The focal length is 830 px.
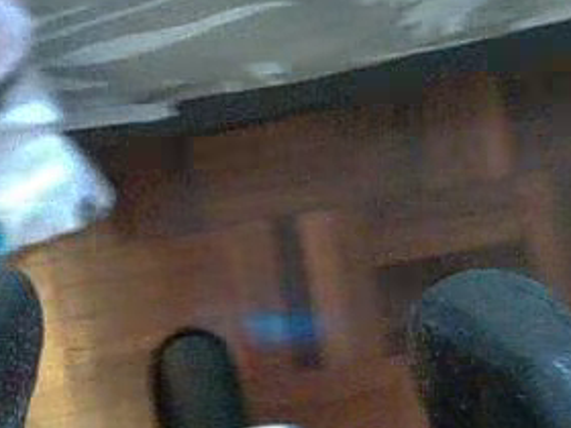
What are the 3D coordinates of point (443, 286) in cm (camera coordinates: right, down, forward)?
(1.8, 0.9, 10.1)

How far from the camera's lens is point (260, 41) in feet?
1.24

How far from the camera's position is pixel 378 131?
0.70 meters

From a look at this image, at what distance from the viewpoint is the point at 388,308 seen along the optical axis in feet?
2.30

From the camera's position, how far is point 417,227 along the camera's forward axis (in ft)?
2.32

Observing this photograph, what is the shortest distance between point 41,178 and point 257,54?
13.9 cm

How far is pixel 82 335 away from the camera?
66.7cm

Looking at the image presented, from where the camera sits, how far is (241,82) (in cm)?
41.3

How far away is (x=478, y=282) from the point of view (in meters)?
0.10

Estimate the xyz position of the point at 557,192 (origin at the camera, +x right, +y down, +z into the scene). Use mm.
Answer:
(222, -16, 723)

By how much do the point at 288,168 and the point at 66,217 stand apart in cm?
39.7

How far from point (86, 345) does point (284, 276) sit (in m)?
0.17

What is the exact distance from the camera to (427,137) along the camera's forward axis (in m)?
0.70

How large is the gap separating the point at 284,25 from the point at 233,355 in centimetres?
37.6

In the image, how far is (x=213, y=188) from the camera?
2.241 ft

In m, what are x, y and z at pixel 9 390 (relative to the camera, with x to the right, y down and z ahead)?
(-0.029, 0.018, 0.082)

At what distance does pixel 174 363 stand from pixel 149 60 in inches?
13.74
